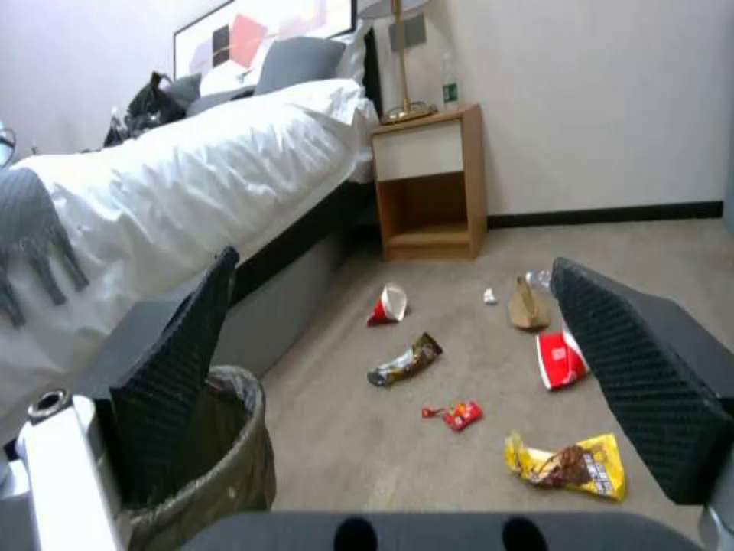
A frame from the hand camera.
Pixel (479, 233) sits 1.53 meters from the camera.
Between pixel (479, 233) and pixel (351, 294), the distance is 0.56 meters.
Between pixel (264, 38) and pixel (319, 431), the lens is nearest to pixel (319, 431).
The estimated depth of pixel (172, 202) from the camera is 0.81 meters.
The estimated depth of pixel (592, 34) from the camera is 1.34 meters.
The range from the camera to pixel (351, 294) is 1.43 meters.
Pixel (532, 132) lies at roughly 1.51 meters from the camera.
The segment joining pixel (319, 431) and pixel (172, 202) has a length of 0.50 meters.
